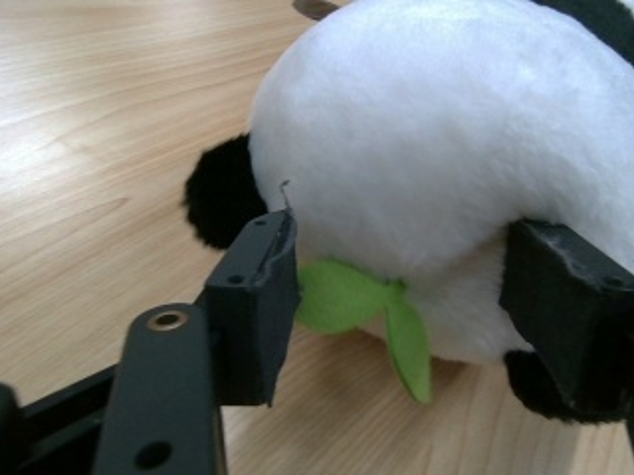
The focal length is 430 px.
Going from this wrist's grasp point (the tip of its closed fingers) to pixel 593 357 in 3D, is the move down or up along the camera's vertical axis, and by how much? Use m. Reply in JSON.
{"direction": "down", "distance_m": 0.018}

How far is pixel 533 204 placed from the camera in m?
0.089

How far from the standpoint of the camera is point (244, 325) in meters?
0.074

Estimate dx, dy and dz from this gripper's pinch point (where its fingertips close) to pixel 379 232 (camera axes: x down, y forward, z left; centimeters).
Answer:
(-0.3, 0.3, 0.4)

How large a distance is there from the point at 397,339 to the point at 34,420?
0.257 feet

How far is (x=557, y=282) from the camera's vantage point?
0.076 metres

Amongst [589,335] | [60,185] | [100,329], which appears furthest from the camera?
[60,185]

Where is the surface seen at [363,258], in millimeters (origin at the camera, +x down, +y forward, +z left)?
(6, 118, -13)

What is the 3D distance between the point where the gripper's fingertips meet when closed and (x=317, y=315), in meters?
0.029

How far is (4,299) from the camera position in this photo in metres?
0.151

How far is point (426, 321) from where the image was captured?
12.2cm

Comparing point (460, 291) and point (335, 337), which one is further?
point (335, 337)

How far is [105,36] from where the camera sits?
0.271m

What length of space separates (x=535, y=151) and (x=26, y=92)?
235 mm

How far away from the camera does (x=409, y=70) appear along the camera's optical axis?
0.104 metres

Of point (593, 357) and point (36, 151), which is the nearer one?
point (593, 357)

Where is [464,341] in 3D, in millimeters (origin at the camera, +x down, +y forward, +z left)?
(30, 120, -43)

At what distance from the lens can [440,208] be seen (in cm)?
10.7

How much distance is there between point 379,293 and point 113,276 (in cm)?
10.2

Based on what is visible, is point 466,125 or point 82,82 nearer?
point 466,125

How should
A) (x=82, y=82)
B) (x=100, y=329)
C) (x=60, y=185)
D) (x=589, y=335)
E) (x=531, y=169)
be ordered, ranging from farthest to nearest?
(x=82, y=82) → (x=60, y=185) → (x=100, y=329) → (x=531, y=169) → (x=589, y=335)

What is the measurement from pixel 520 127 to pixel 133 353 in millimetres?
91

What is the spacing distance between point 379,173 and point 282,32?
0.887 ft

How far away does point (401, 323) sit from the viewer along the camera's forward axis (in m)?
0.117

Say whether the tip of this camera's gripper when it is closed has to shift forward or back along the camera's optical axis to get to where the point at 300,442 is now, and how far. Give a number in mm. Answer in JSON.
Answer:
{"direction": "forward", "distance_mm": 25}

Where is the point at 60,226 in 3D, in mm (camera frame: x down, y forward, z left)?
(-4, 174, 97)

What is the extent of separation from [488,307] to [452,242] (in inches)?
0.77
